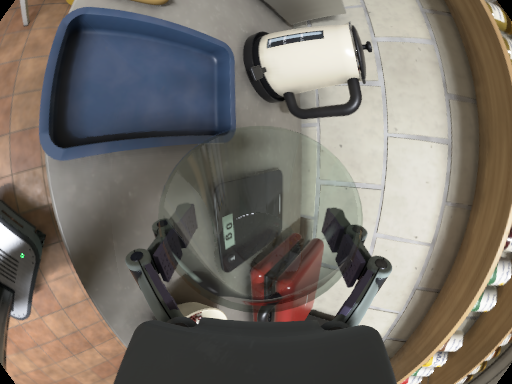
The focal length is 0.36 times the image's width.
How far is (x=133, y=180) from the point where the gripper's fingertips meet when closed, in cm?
16.1

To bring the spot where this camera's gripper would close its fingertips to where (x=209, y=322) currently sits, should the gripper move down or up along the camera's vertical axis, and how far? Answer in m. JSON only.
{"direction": "down", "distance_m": 0.019}

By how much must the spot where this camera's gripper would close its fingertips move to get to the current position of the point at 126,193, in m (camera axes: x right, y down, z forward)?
(-0.155, -0.020, 0.043)

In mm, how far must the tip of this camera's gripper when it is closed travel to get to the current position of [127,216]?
164

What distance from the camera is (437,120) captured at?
30.3cm

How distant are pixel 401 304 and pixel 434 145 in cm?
55.1

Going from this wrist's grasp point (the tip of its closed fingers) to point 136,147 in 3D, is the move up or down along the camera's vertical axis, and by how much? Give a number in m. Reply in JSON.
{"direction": "up", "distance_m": 0.066}

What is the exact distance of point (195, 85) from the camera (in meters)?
0.233

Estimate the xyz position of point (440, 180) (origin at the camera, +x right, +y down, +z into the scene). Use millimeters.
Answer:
(512, -32, 332)

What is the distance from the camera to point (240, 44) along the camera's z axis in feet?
0.954

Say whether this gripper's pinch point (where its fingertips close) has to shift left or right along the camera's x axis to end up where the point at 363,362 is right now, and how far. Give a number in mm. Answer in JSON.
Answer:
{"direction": "right", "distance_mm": 24}

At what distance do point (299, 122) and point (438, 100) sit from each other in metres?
0.446

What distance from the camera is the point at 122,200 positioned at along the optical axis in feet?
0.584

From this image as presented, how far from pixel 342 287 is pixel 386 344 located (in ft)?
1.380

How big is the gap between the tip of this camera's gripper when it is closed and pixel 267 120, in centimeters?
31.8

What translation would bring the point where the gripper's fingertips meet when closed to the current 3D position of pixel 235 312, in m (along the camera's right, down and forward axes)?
(-0.053, 0.271, 0.245)

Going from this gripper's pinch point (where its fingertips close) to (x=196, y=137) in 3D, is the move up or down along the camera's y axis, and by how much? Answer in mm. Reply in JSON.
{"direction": "up", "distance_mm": 89}

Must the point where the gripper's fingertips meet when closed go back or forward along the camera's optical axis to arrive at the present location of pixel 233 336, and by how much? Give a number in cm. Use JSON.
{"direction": "back", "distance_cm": 9.8}

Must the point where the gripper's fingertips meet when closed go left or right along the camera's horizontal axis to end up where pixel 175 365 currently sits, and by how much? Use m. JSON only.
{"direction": "left", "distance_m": 0.023}

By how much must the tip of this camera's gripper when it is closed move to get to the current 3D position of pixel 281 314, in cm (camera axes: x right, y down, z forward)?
(5.5, 25.6, 21.6)
